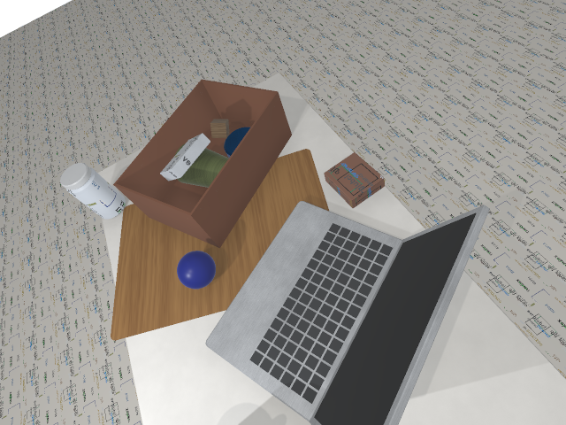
What distance separates the box at x=185, y=158 from the camera?
Answer:
63 centimetres.
How much is the distance from the jar at x=93, y=190 to pixel x=461, y=269?
Answer:
67 centimetres.
Which is further off, the jar at x=93, y=190 or the ball at x=196, y=269?
Answer:
The jar.
